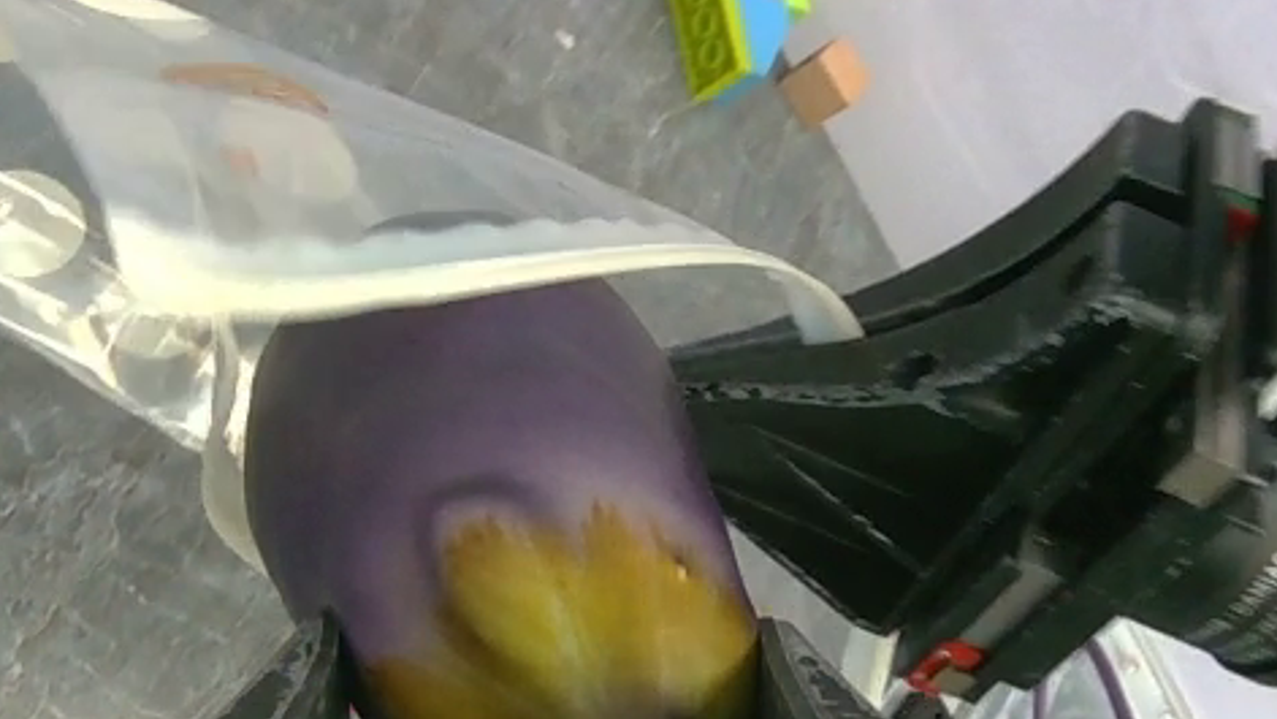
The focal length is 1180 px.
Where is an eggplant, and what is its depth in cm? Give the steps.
Location: (481, 497)
Edge pixels: (344, 632), (716, 505)
Span in the image = sqrt((716 - 344)^2 + (632 - 505)^2) = 393 px
Real span ≈ 4.5 cm
Distance = focal length * real span / span in the image = 1180 * 4.5 / 393 = 13.5 cm
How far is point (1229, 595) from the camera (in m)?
0.193
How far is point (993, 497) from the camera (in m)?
0.203
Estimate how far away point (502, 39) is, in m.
0.495
